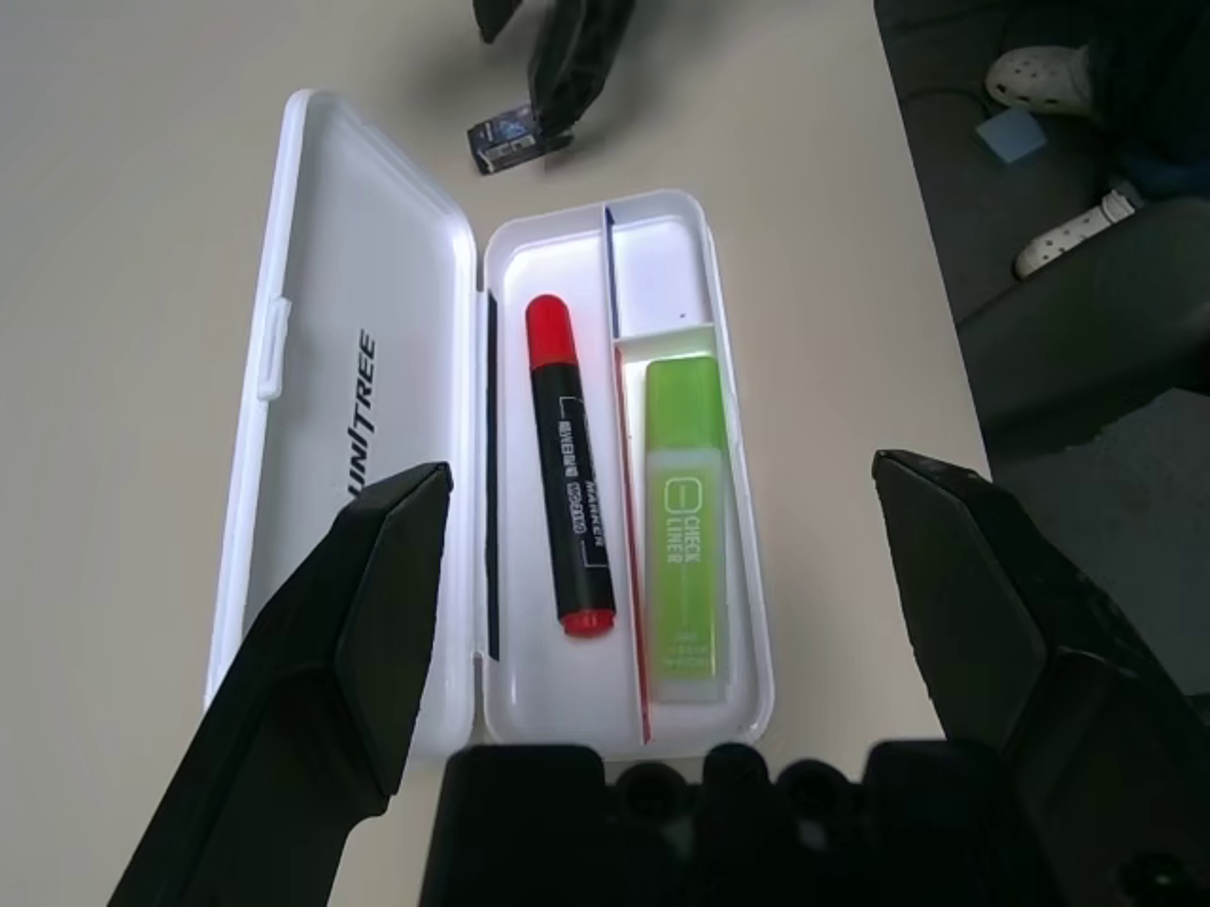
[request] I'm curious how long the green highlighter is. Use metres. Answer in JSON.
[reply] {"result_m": 0.110}
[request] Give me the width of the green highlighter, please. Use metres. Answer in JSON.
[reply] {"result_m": 0.024}
